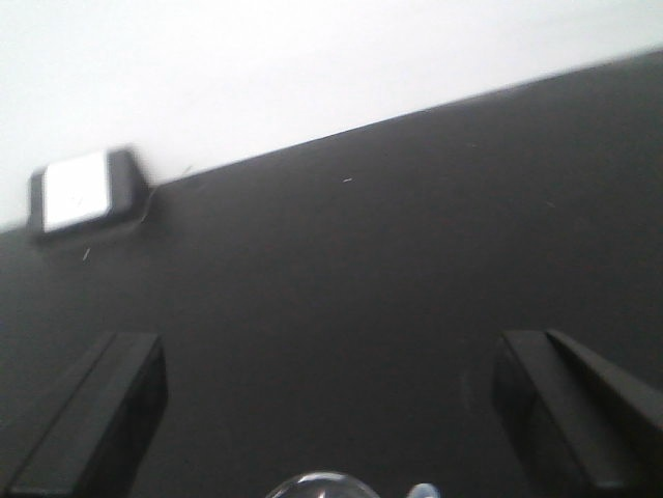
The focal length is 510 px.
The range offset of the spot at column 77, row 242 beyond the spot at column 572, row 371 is 57.5cm.
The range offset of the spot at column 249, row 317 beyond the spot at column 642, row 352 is 12.3cm.
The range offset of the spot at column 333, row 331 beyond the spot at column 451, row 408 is 8.2cm.
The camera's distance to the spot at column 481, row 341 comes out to 39.8cm.
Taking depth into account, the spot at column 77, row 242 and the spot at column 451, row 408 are 53.1cm apart.
